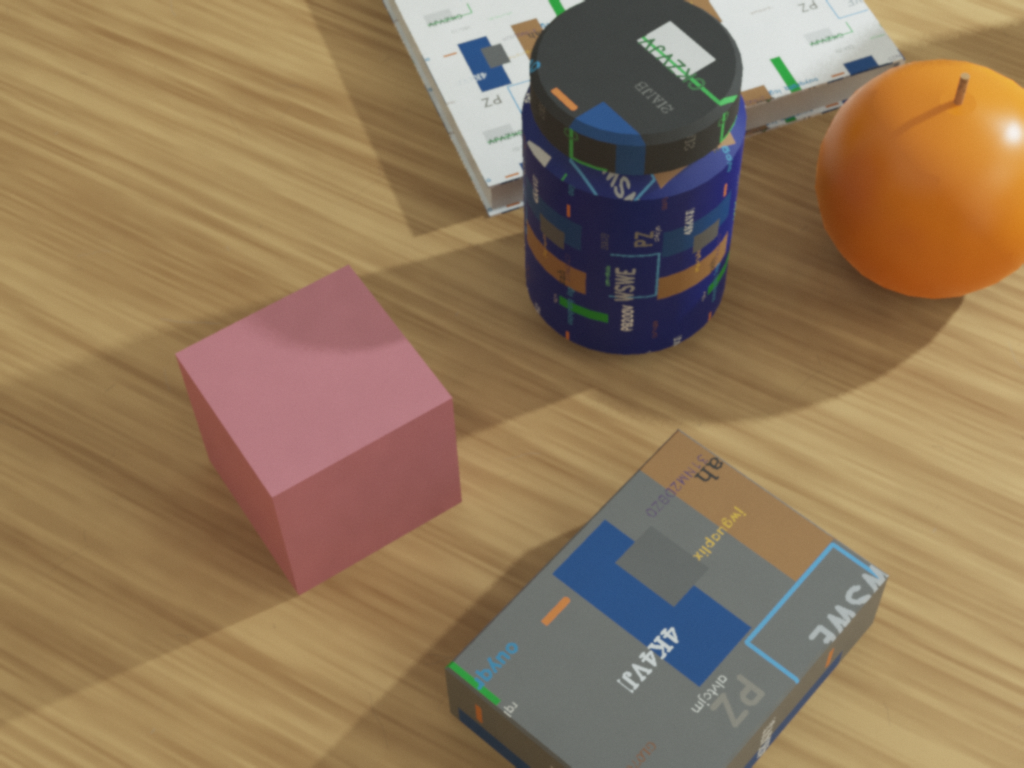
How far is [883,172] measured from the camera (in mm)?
470

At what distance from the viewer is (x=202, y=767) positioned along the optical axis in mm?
434

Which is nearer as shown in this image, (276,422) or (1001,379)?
(276,422)

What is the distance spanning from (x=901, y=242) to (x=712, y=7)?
5.14 inches

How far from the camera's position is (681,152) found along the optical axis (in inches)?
16.97

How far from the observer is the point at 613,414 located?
492 millimetres

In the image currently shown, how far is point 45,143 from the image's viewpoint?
0.557 metres

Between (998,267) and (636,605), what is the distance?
0.148 m

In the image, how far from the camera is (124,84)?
0.571m

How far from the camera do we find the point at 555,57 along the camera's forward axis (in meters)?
0.441

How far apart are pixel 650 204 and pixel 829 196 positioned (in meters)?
0.073

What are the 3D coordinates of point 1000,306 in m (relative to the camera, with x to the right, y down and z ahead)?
(0.146, -0.023, 0.510)

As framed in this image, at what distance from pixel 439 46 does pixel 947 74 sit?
0.167 metres

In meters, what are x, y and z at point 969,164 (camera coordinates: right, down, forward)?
(0.124, -0.060, 0.464)

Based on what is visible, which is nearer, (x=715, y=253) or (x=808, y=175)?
(x=715, y=253)

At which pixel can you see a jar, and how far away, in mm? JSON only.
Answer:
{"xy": [631, 171], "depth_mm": 434}

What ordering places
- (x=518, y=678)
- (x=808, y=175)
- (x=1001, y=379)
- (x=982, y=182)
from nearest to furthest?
(x=518, y=678) < (x=982, y=182) < (x=1001, y=379) < (x=808, y=175)

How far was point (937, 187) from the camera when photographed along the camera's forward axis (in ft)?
1.524
